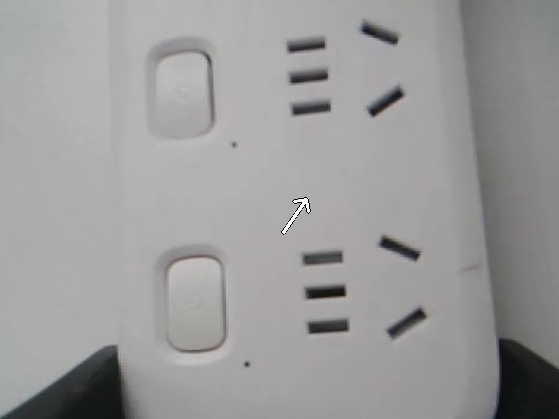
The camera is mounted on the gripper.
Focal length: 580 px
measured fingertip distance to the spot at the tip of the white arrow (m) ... 0.045
